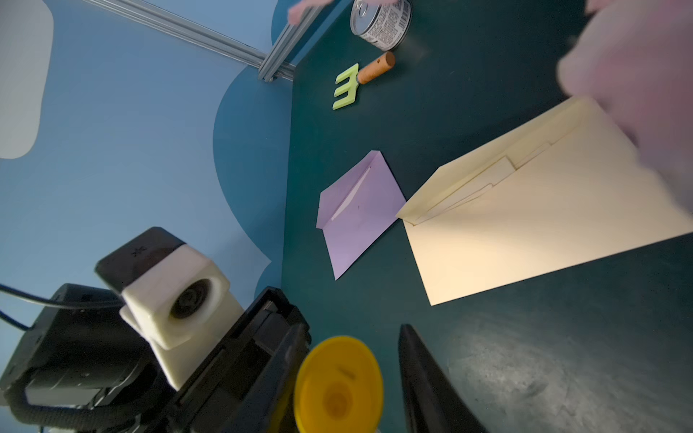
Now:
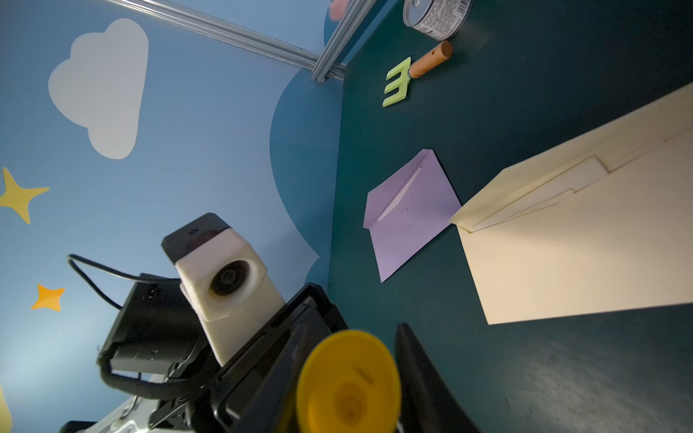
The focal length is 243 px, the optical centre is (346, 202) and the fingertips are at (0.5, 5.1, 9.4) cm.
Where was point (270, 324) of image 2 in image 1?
[230, 335]
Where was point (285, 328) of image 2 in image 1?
[248, 338]
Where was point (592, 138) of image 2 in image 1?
[503, 141]
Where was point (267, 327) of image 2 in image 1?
[226, 340]
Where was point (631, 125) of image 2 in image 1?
[529, 131]
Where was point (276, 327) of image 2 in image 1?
[237, 337]
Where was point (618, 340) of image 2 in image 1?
[525, 303]
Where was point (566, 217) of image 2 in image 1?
[487, 206]
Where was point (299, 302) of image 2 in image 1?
[259, 309]
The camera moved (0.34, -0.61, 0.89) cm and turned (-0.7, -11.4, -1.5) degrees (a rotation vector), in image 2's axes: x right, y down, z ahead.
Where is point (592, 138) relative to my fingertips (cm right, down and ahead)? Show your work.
Same point in image 1: (503, 141)
Lens distortion: small
Corrected for the turn = (503, 141) rotated by (0.7, 11.4, 1.5) degrees = (586, 132)
Shift in x = 586 - 592 = -6 px, too small to triangulate
Depth by eye ~ 19.3 cm
Right of the camera ~ 19.6 cm
Down from the camera ~ -4.7 cm
From the fingertips = (right, down, depth) - fingertips = (19.6, -4.7, 19.3) - (0.5, 5.1, 9.4) = (19.1, -9.8, 9.9) cm
Would the fingertips close on that exact spot? no
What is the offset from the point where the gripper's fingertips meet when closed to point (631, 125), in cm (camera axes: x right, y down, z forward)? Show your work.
Same point in image 1: (529, 131)
Lens distortion: small
Corrected for the turn = (529, 131) rotated by (0.7, 11.4, 1.5) degrees = (623, 119)
Shift in x = 623 - 631 = -8 px, too small to triangulate
Depth by eye ~ 18.1 cm
Right of the camera ~ 21.4 cm
Down from the camera ~ -5.3 cm
From the fingertips = (right, down, depth) - fingertips = (21.4, -5.3, 18.1) - (0.5, 5.1, 9.4) = (20.9, -10.4, 8.7) cm
Would the fingertips close on that exact spot? no
